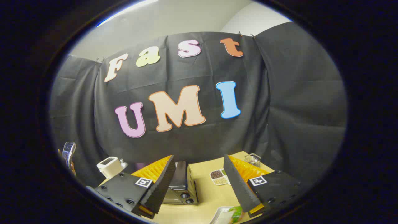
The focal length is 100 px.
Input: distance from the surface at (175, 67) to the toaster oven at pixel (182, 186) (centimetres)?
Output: 81.6 cm.
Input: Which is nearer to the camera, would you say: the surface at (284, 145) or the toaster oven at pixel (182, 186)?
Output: The toaster oven at pixel (182, 186).
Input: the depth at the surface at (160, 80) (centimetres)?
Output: 66.7 cm.
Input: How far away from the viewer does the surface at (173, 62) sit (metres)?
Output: 0.667 m.
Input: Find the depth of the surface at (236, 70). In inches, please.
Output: 28.4 in.
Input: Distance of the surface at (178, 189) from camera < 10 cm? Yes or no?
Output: No.
